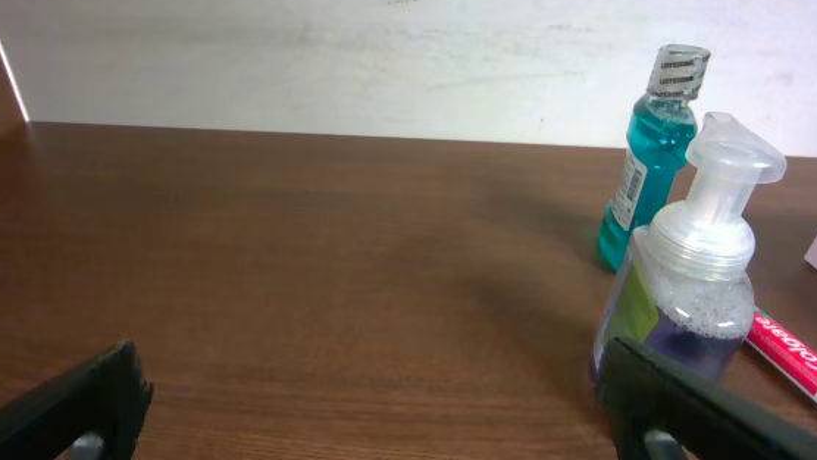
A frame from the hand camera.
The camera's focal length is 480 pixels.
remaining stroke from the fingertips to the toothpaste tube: 6 in
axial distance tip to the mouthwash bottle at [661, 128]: 10 in
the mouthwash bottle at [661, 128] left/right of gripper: right
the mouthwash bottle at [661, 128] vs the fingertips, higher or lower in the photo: higher
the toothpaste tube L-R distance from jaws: right 10 in
